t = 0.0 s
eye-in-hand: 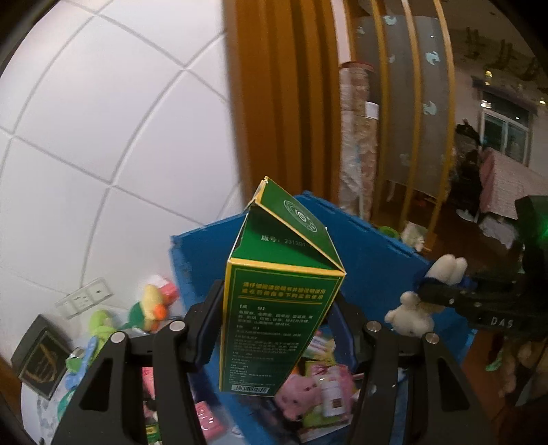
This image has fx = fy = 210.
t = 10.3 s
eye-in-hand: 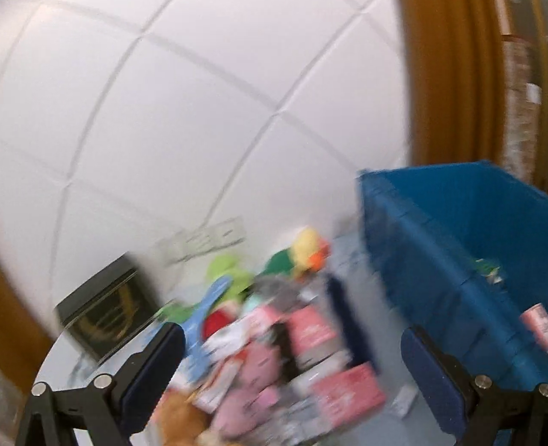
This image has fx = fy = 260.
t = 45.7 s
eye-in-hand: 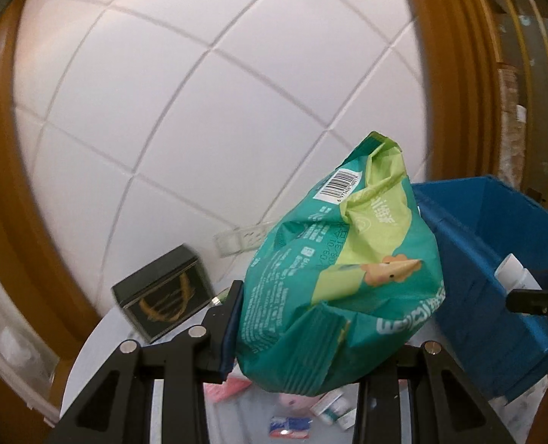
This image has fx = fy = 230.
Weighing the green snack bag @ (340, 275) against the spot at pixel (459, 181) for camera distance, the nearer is the green snack bag @ (340, 275).
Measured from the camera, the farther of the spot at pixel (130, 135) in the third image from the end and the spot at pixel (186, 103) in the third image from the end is the spot at pixel (186, 103) in the third image from the end.
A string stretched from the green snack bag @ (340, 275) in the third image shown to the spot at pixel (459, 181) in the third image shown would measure seventy-five centimetres.
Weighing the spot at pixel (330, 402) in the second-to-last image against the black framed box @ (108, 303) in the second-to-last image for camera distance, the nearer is the spot at pixel (330, 402) in the second-to-last image.
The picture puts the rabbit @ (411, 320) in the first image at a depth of sixteen centimetres.
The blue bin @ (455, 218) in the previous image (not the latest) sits sixty-three centimetres from the camera.
